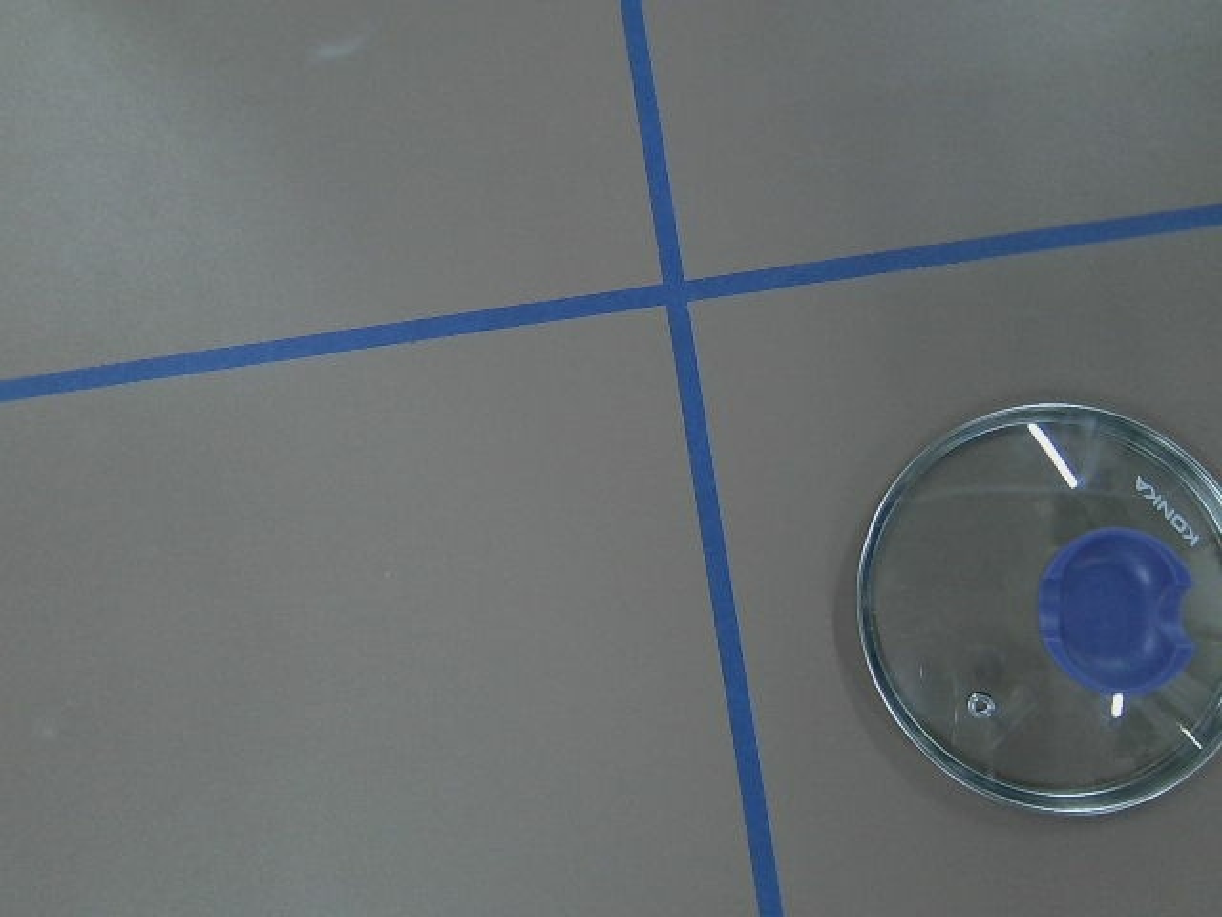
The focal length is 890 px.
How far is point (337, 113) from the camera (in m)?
0.428
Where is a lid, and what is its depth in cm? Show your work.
Location: (999, 564)
Endpoints: (1040, 405), (1040, 809)
Span in the image = 809 - 405 = 404 px
True span ≈ 17.6 cm
Distance from the camera = focal length * true span / span in the image = 890 * 17.6 / 404 = 38.8 cm
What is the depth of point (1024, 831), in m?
0.387
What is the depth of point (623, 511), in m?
0.406
